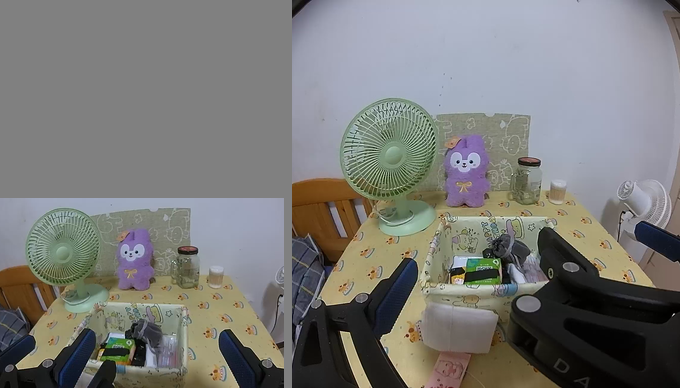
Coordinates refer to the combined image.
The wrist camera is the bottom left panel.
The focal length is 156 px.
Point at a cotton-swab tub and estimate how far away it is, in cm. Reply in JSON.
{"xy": [216, 276], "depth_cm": 53.2}
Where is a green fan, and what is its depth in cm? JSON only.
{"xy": [64, 254], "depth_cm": 33.4}
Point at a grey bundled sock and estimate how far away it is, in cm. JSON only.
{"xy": [144, 332], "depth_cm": 27.8}
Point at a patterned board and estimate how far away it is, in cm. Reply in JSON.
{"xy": [173, 224], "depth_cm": 56.9}
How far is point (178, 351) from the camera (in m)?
0.253
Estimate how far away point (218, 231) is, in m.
0.572
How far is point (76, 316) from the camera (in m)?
0.447
